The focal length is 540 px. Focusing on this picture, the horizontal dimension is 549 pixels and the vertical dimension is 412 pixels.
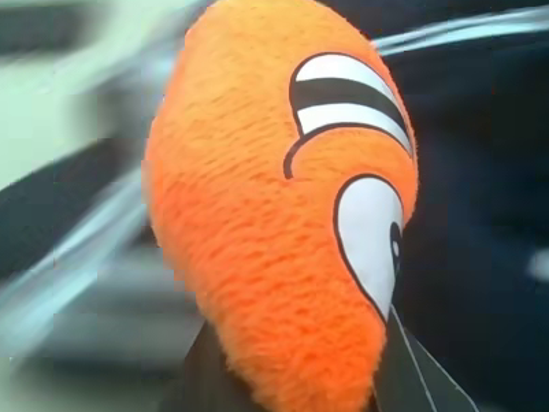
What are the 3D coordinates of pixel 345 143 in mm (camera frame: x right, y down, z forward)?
(10, -8, 76)

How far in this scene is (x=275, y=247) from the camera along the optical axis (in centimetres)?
6.4

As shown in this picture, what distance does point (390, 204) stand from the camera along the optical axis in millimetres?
77

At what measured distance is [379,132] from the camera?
83mm

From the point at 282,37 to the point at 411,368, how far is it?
0.054 metres

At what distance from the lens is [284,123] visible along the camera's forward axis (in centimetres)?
7.5

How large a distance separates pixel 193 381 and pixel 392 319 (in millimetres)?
27

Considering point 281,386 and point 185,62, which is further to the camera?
point 185,62

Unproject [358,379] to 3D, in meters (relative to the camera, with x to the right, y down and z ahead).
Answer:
(0.009, 0.019, 0.060)

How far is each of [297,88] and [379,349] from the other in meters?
0.039

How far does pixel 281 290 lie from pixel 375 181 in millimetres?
23

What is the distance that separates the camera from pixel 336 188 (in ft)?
0.229

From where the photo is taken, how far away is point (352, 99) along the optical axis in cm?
8.4

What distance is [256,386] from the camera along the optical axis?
0.059 m

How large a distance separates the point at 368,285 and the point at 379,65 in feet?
0.158

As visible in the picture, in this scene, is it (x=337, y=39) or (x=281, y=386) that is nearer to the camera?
(x=281, y=386)

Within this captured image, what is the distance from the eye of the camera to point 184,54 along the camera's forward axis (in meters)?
0.094

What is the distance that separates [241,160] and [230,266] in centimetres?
1.4

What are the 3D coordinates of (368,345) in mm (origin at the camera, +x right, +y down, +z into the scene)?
(11, 16, 62)

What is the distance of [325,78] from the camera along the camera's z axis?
84 mm

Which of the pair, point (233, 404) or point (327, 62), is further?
point (327, 62)
